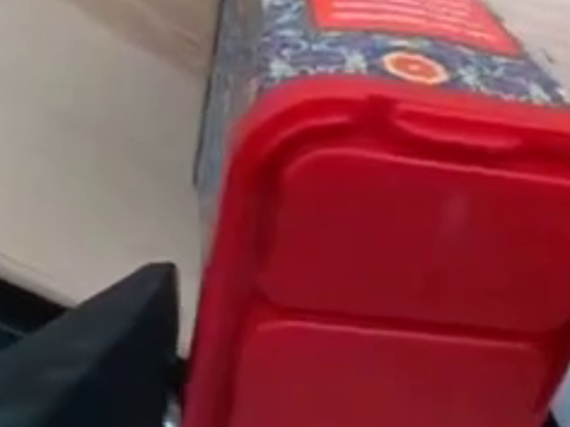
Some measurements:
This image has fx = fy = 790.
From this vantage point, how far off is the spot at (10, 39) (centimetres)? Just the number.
16.2
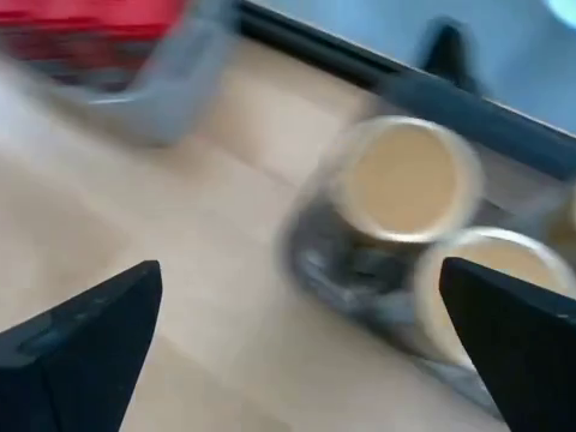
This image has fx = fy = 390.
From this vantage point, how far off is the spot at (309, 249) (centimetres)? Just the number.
28.3
